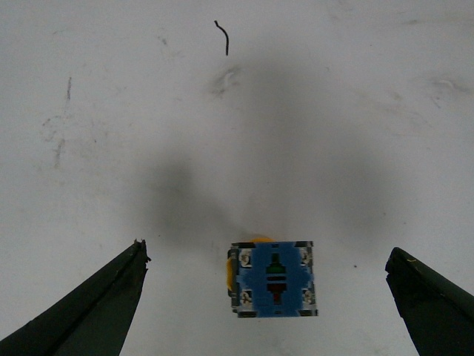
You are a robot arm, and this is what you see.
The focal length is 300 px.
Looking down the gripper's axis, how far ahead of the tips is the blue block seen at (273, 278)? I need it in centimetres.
about 0.5 cm
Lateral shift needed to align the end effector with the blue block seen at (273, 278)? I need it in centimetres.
right 0.6 cm
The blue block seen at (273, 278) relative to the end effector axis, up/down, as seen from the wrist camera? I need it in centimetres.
down 2.3 cm
